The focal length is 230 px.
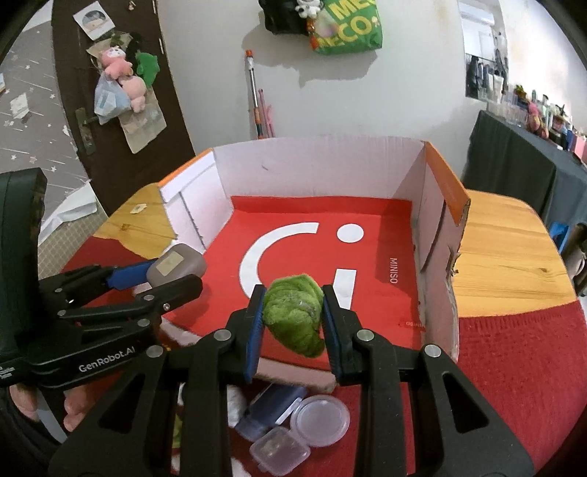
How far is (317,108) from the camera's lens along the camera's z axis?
3.502 ft

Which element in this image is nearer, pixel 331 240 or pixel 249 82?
pixel 331 240

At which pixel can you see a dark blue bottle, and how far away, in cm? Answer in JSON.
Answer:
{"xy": [270, 411], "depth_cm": 11.6}

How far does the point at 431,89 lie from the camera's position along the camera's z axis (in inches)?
31.18

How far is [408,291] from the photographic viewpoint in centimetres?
18.9

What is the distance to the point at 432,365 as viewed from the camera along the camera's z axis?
56 mm

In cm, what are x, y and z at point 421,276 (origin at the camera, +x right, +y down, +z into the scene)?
(13.1, 4.3, 20.0)

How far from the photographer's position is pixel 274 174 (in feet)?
0.952

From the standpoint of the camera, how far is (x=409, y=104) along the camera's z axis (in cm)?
89.3

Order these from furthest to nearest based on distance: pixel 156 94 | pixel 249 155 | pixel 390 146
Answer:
pixel 156 94
pixel 249 155
pixel 390 146

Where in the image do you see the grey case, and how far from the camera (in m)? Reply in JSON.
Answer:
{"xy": [176, 266], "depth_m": 0.158}

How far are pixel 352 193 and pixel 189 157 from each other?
5.017 feet

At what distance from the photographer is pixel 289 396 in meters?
0.123

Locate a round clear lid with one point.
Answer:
(319,420)

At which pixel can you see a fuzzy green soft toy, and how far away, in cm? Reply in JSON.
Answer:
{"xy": [295, 312], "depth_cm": 9.5}

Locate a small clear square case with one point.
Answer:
(279,453)

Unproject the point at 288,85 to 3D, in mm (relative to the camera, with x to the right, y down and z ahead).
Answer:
(-20, -792, 1018)

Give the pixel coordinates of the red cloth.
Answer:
(514, 367)

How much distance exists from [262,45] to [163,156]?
90.4 centimetres

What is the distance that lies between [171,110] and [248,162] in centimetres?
139.0

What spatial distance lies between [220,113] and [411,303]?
4.764 feet

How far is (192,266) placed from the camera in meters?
0.157

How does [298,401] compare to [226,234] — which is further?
[226,234]
